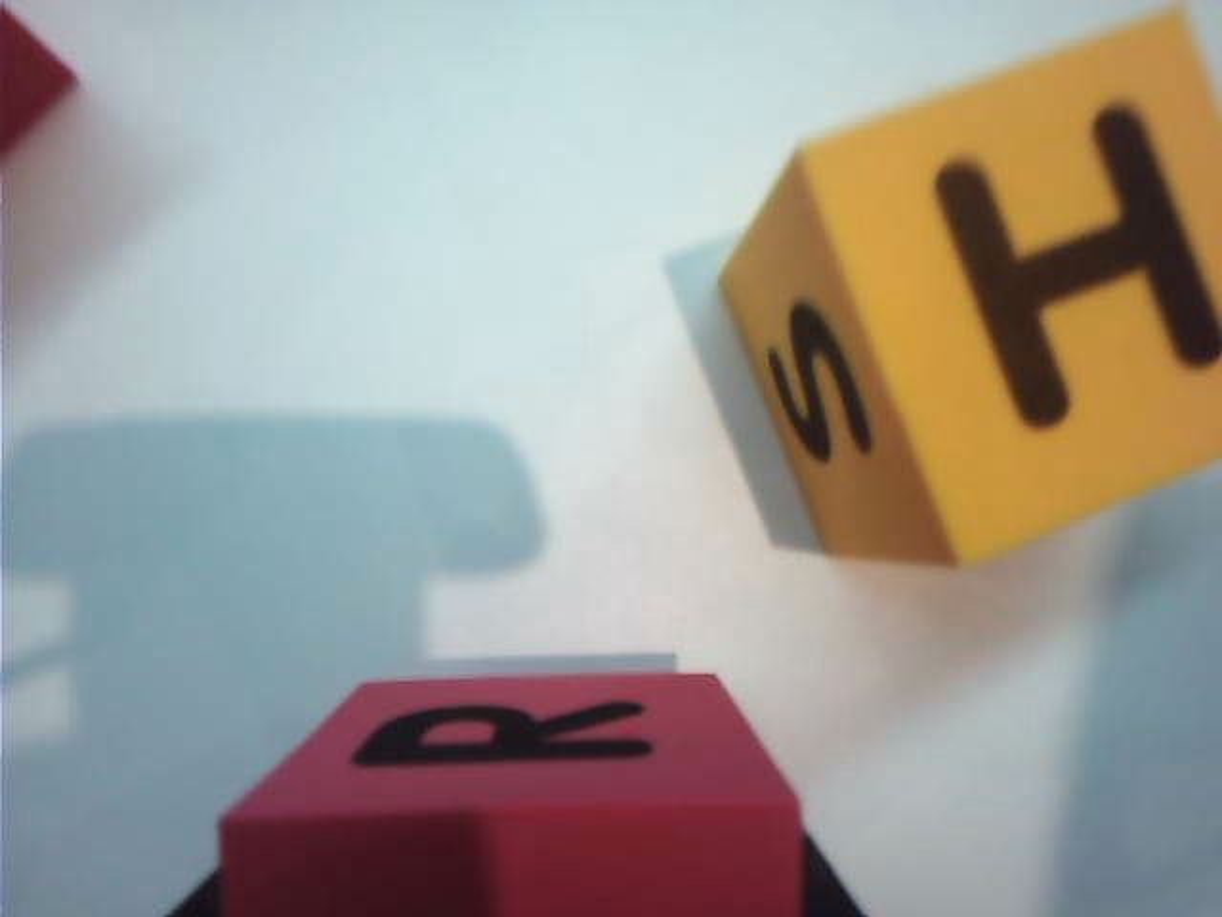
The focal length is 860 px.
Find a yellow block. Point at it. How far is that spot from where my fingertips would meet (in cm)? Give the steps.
Where the fingertips would meet: pixel (542, 808), depth ≈ 9.5 cm
Yellow block: pixel (974, 281), depth ≈ 9.8 cm
Ahead = object depth - fingertip depth = 9.8 - 9.5 = 0.3 cm
Right of the fingertips ≈ 4.9 cm
Down from the fingertips ≈ -5.8 cm
Distance = √(ahead² + right² + down²) = √(0.3² + 4.9² + (-5.8)²) = 7.6 cm
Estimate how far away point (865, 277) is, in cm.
9.9
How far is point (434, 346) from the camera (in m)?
0.145
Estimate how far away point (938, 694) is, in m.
0.145
